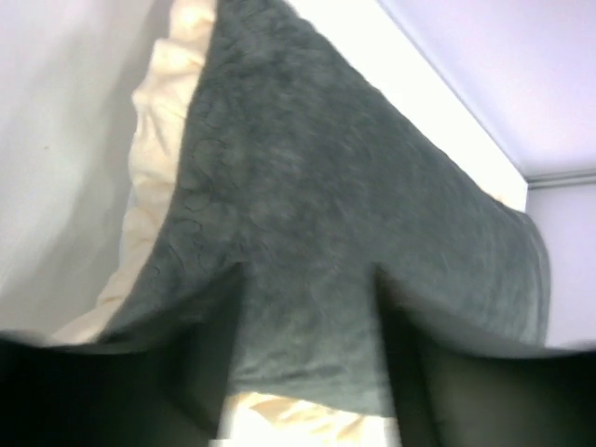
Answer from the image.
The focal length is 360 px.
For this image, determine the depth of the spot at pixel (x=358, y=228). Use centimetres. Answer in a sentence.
The depth at the spot at pixel (x=358, y=228) is 27.3 cm.
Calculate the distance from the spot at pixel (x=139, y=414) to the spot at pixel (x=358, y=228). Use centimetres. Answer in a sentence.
As the crow flies, the spot at pixel (x=139, y=414) to the spot at pixel (x=358, y=228) is 22.3 cm.
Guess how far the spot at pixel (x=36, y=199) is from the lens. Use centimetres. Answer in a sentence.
The depth at the spot at pixel (x=36, y=199) is 29.1 cm.
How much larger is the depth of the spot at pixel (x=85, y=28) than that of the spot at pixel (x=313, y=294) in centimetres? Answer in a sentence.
Relative to the camera, the spot at pixel (x=85, y=28) is deeper than the spot at pixel (x=313, y=294) by 6.5 cm.
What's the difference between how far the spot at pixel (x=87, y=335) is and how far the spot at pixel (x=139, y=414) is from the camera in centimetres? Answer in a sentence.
Measured from the camera, the spot at pixel (x=87, y=335) sits behind the spot at pixel (x=139, y=414) by 18.3 cm.
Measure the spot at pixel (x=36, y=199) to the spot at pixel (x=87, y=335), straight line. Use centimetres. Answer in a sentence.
The estimated distance from the spot at pixel (x=87, y=335) to the spot at pixel (x=36, y=199) is 12.5 cm.
